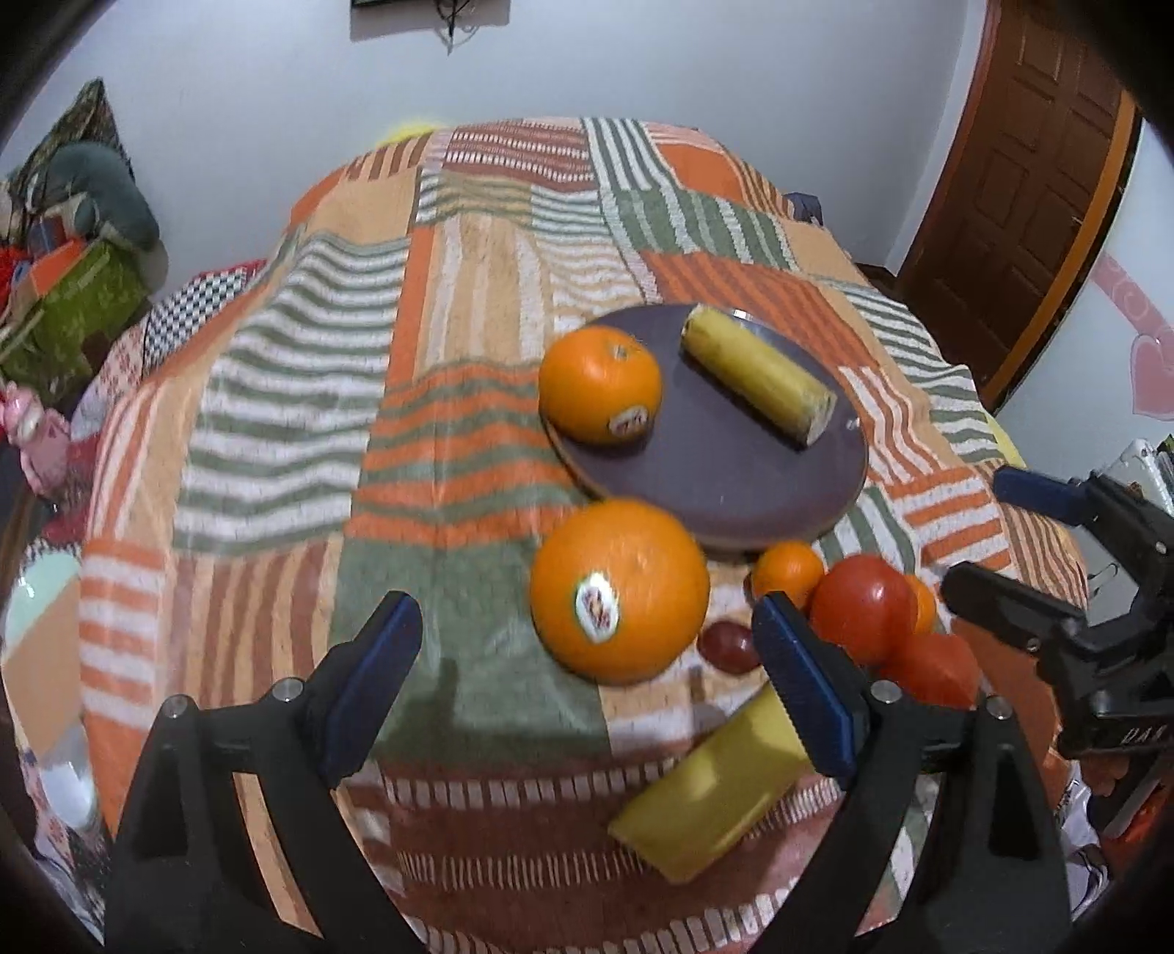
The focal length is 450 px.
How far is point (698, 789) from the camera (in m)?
0.116
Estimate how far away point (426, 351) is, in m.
0.268
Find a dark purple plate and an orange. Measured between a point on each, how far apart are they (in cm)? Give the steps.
Dark purple plate: at (715, 465), depth: about 23.5 cm
Orange: at (617, 577), depth: about 14.0 cm
Gap across the image: about 6.9 cm
Depth gap = 23.5 - 14.0 = 9.5 cm
Total distance = sqrt(gap across the image^2 + depth gap^2) = sqrt(6.9^2 + 9.5^2) = 11.7 cm
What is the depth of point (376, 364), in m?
0.268
